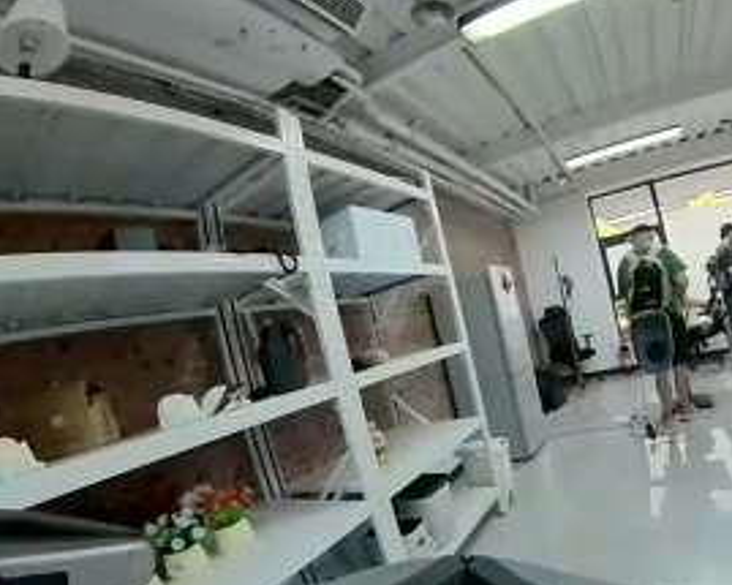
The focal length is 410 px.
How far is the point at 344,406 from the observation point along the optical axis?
4.268 feet

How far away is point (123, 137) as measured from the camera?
45.22 inches

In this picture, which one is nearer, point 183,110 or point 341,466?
point 341,466

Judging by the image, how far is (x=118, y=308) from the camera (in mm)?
1270

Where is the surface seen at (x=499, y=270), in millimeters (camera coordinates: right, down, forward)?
(986, -184, 2998)

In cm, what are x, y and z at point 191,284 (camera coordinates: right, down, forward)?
(-49.6, -3.2, 119.4)

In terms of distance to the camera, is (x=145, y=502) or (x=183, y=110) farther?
(x=183, y=110)

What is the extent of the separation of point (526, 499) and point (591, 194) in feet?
13.566

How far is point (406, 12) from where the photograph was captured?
7.188ft

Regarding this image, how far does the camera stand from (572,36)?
2.431m

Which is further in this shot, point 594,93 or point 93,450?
point 594,93

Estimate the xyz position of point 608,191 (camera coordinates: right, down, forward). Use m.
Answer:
(2.911, -1.364, 4.548)

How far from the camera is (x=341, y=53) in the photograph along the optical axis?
246.7cm

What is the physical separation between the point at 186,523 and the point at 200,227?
118.9cm

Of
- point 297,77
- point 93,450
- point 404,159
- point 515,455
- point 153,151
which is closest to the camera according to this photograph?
point 93,450

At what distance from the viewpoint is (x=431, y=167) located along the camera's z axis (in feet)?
11.089

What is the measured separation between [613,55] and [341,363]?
10.018ft

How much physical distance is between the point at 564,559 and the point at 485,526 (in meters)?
0.598

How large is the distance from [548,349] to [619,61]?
3.472 meters

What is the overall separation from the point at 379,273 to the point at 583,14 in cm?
217.0

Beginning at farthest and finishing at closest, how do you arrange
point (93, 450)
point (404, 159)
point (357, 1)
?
point (404, 159)
point (357, 1)
point (93, 450)

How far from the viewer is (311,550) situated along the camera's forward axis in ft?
3.314

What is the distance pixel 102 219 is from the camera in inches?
59.20
